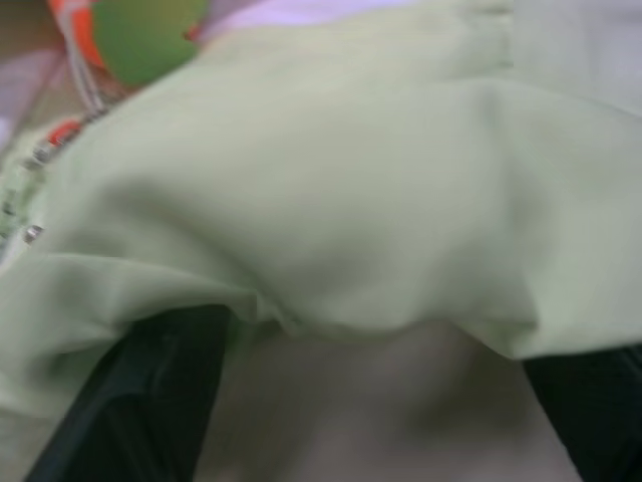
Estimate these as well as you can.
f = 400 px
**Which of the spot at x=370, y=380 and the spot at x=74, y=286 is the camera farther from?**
The spot at x=370, y=380 is the more distant one.

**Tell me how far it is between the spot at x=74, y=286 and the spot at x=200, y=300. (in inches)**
Approximately 0.8 inches.

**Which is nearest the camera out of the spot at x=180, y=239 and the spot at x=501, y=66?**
I'd say the spot at x=180, y=239.

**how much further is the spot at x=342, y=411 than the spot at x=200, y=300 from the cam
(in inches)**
1.5 inches behind.

